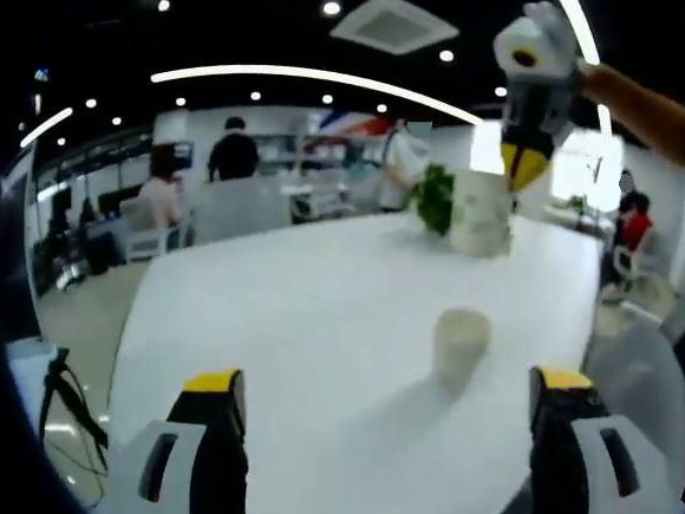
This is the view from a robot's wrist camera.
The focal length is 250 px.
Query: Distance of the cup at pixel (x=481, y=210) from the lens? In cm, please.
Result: 21.0
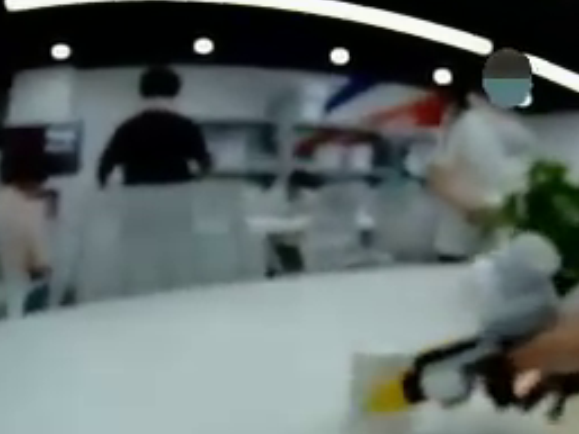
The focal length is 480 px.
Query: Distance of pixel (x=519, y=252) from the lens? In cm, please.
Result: 32.9
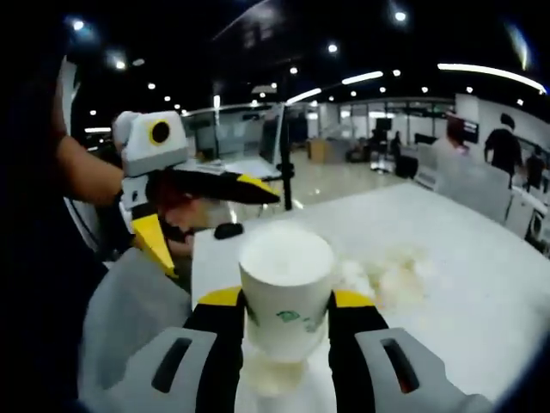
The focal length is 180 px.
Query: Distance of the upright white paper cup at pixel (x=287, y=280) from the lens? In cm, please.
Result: 7.4
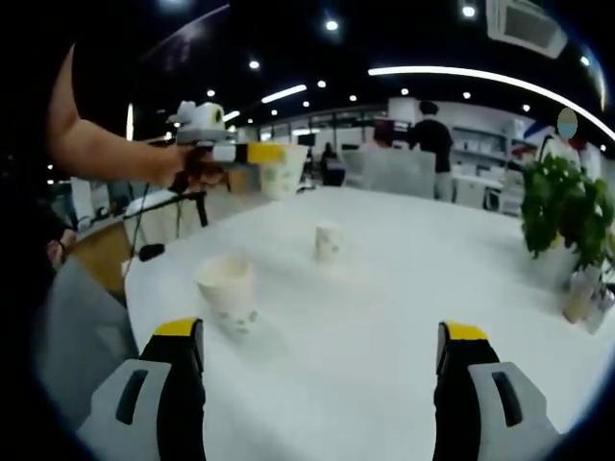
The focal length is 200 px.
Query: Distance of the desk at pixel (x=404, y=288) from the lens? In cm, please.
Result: 33.5
